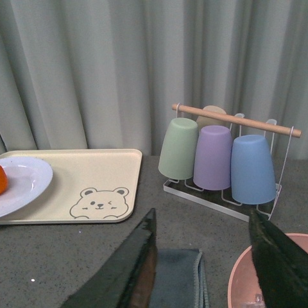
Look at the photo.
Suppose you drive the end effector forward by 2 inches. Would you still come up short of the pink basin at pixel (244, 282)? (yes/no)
yes
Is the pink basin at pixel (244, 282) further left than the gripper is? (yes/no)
no
